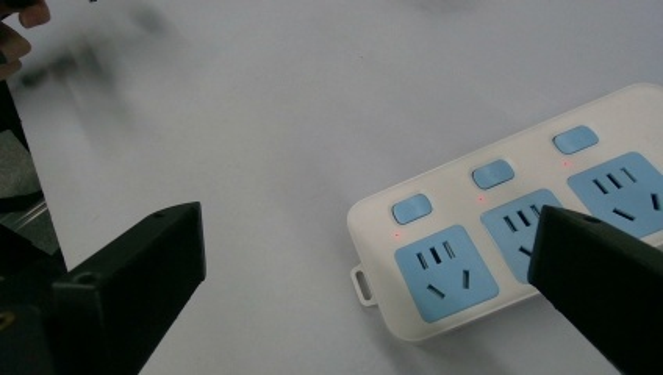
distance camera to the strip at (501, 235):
5.8 in
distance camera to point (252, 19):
12.2 in
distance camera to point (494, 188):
6.2 in
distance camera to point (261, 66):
10.9 in
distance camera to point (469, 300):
5.5 in
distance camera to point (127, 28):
14.1 in
